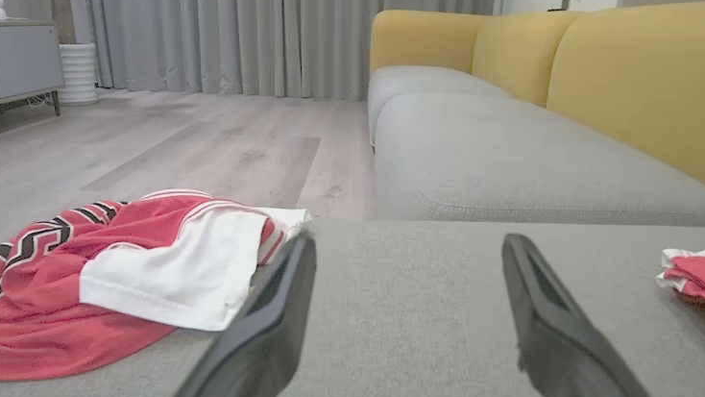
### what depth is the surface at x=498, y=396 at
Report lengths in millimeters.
Around 248 millimetres

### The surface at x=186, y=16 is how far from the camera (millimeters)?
Around 3713 millimetres

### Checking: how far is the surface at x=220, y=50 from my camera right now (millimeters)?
Around 3785 millimetres

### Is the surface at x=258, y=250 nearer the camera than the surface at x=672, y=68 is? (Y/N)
Y

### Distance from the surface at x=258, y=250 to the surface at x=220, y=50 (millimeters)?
Around 3713 millimetres

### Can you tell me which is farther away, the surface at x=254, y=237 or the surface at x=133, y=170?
The surface at x=133, y=170

